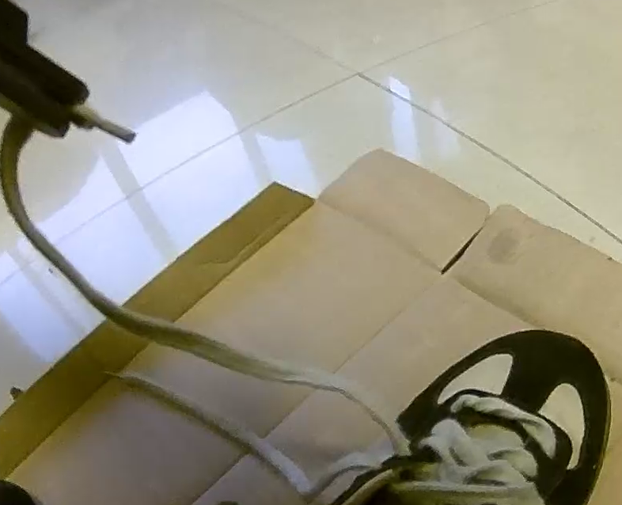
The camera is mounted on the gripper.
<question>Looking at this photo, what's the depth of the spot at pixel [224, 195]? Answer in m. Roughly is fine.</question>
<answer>0.52 m or so.</answer>
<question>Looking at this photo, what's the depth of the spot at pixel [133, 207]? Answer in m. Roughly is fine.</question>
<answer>0.55 m or so.</answer>
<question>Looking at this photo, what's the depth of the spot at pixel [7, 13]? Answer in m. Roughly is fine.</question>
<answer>0.15 m or so.</answer>
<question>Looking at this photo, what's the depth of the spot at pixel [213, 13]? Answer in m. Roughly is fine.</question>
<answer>0.91 m or so.</answer>
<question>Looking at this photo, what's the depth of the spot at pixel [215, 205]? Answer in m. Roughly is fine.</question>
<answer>0.51 m or so.</answer>
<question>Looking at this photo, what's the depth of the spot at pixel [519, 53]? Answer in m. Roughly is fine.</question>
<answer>0.59 m or so.</answer>
